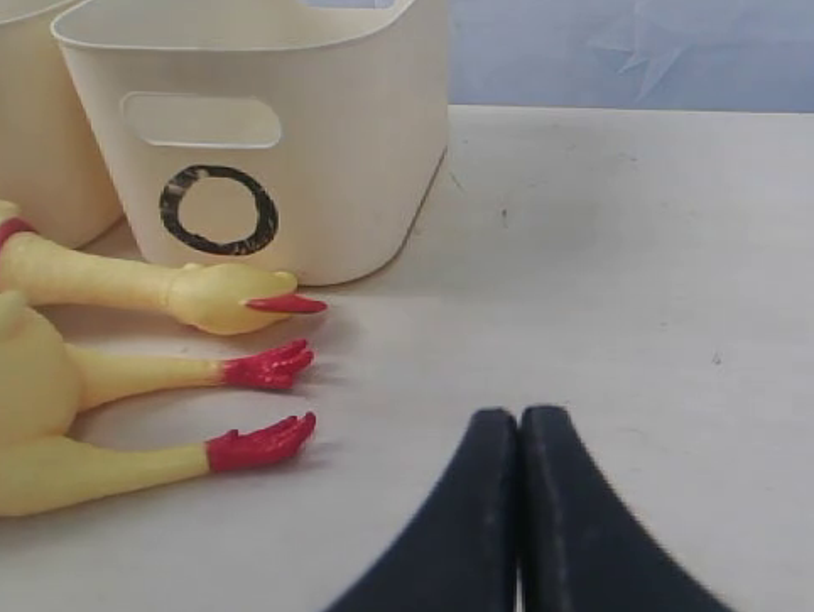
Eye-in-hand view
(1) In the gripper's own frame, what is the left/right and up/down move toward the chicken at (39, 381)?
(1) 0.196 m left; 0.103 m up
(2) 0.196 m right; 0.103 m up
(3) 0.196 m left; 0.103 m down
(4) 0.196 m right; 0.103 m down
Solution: 3
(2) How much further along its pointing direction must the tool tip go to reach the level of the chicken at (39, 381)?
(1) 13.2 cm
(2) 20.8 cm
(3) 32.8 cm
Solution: 2
